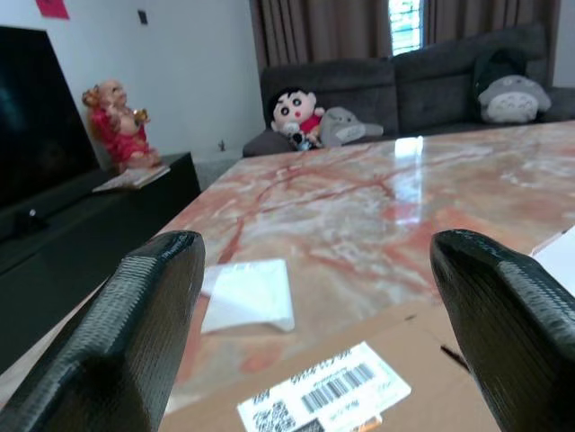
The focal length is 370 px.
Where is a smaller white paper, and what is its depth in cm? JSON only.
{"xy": [249, 293], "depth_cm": 37.4}
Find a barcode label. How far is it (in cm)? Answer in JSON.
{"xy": [325, 392], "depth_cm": 24.1}
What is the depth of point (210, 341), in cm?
32.3
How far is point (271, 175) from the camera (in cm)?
77.2
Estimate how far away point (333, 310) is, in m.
0.33
